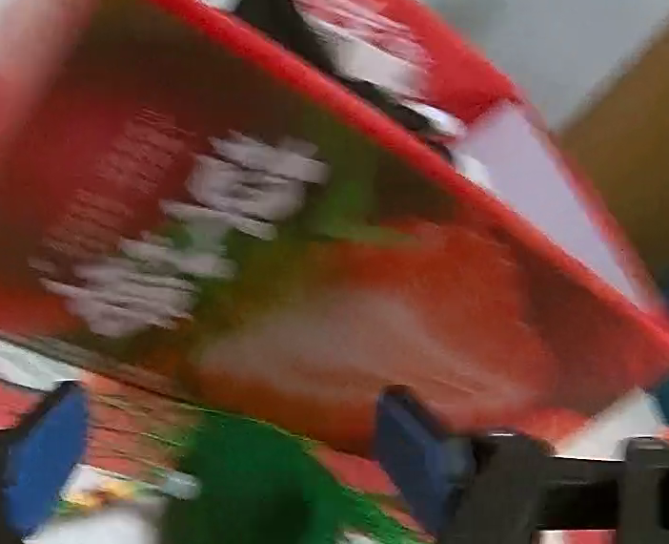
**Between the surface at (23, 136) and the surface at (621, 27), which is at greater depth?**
The surface at (621, 27)

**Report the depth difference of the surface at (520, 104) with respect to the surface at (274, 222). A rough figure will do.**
251 millimeters

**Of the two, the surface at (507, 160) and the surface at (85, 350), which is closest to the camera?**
The surface at (85, 350)

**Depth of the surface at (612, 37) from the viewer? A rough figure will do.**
855 millimeters

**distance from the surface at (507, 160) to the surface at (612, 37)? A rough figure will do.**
550 millimeters

